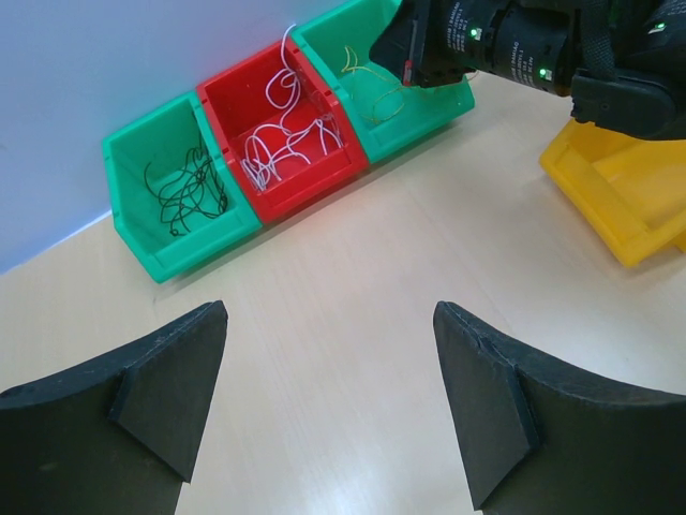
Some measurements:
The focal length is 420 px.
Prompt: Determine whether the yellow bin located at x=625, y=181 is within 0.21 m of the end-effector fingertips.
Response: no

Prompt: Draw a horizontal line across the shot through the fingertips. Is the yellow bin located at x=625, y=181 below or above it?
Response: above

